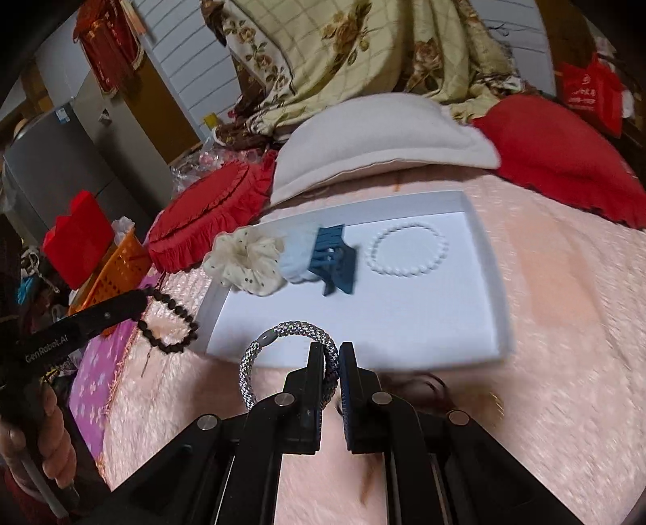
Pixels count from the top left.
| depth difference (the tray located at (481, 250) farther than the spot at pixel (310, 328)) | 9.2 cm |
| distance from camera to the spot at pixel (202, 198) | 42.9 cm |
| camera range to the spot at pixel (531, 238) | 20.6 cm |
